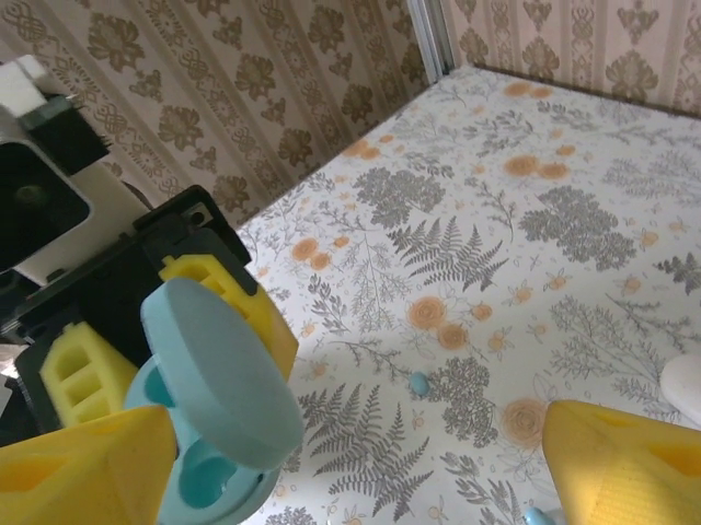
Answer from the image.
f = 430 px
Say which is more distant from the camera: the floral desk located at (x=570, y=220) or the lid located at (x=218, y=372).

floral desk

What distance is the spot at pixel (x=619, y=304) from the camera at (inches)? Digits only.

15.1

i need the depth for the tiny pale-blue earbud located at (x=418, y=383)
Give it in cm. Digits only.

39.8

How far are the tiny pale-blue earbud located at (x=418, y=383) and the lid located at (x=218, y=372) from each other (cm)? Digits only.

32.9

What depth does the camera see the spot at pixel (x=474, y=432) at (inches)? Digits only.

14.3

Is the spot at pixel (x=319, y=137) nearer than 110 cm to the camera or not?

Yes.

